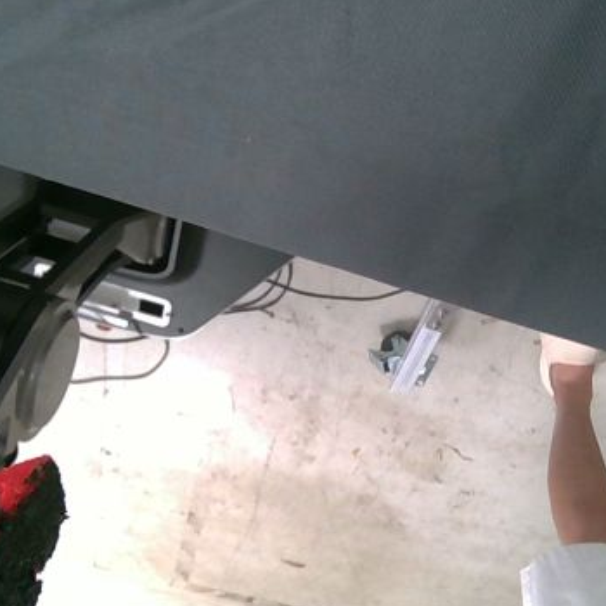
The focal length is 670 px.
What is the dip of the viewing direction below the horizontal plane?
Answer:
about 51°
